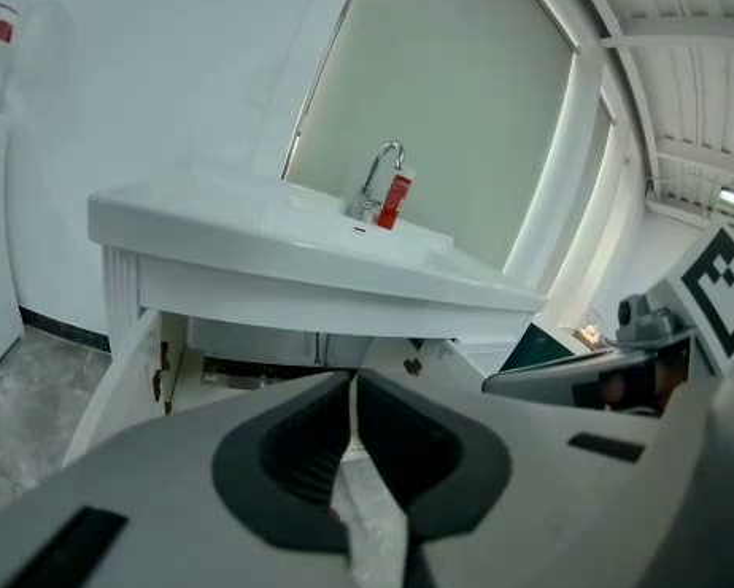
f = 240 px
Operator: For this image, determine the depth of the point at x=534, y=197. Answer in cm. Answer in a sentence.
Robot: It's about 140.6 cm away.
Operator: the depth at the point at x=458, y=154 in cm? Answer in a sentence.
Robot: Its depth is about 100.3 cm.
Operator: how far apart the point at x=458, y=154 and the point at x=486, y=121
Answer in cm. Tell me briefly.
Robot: ~27.4 cm
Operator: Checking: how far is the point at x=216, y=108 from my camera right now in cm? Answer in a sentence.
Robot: It's about 46.3 cm away.
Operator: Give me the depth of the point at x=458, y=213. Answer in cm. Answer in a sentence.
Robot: The depth is 117.5 cm.
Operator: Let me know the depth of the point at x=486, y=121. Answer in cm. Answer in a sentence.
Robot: The depth is 97.3 cm.
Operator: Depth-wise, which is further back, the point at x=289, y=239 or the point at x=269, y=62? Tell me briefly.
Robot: The point at x=269, y=62.
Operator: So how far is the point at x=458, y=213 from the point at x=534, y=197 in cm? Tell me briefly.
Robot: Looks like 76.4 cm.
